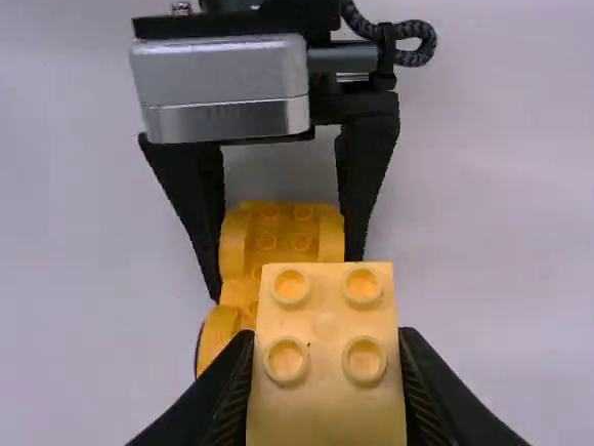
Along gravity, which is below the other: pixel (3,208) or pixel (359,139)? pixel (3,208)
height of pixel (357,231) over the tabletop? 3.7 cm
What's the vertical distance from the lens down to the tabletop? 19.3 cm
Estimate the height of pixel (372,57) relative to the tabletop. 9.5 cm
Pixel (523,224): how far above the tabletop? 0.0 cm
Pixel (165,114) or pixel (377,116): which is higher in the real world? pixel (165,114)
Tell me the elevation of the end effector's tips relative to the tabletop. 9.4 cm
